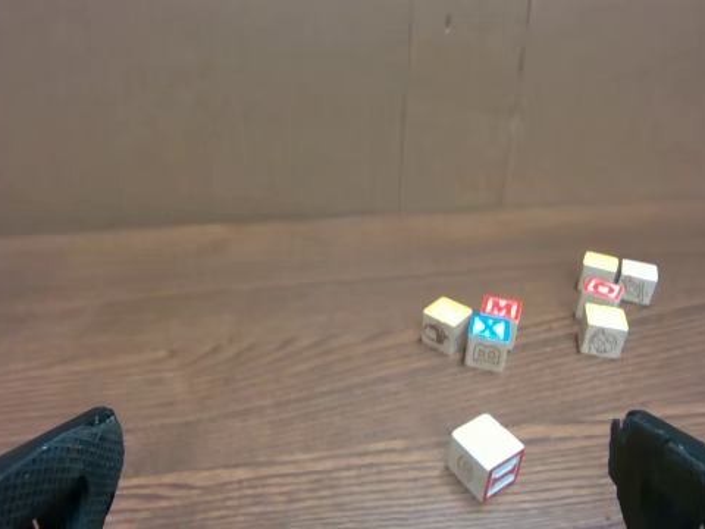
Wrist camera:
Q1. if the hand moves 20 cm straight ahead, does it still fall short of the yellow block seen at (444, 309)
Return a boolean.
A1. True

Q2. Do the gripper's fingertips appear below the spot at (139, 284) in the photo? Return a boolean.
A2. True

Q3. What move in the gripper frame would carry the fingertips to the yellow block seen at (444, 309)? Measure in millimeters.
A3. right 66 / down 130 / forward 262

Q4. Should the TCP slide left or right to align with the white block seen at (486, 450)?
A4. right

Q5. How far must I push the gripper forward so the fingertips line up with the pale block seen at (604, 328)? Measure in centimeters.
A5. 24.2

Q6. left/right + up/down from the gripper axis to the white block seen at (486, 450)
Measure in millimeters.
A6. right 70 / down 139

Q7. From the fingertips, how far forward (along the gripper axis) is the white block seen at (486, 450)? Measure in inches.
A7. 4.9

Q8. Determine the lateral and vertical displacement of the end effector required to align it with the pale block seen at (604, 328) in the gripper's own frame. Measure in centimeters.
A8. right 18.9 / down 13.6

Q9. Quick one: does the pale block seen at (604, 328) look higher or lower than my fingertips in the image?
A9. Higher

